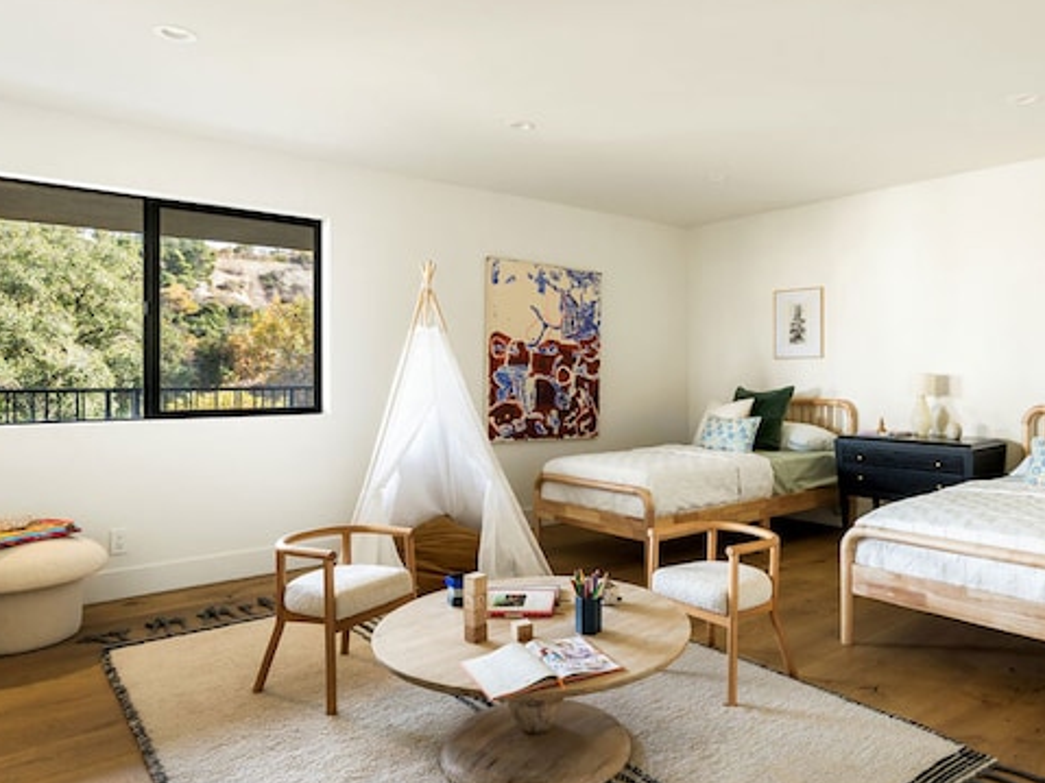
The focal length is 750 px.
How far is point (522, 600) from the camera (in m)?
2.723
